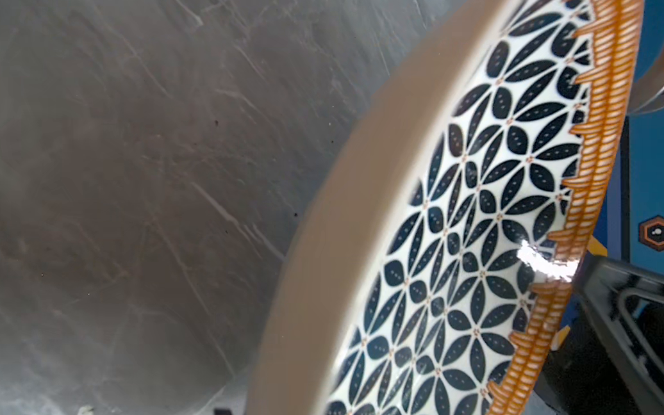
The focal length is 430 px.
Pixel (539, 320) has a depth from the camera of 0.22 m.
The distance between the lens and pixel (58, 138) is 0.13 m.
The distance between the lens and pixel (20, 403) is 0.13 m.
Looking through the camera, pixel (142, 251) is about 0.16 m away.
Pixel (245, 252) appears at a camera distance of 0.20 m.
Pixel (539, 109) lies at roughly 0.17 m from the camera.
